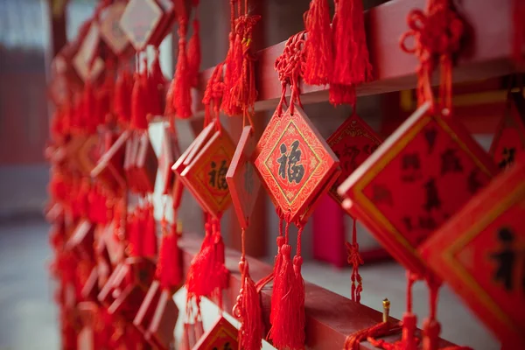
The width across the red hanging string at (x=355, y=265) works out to 1.6 centimetres.
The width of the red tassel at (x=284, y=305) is 2.5 centimetres.
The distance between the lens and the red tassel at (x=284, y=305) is 75.7 centimetres.
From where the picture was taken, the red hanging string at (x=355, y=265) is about 83.9 centimetres away.
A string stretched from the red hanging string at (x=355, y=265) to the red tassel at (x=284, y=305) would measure 12.4 centimetres.
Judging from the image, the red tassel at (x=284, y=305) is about 11.1 centimetres long.
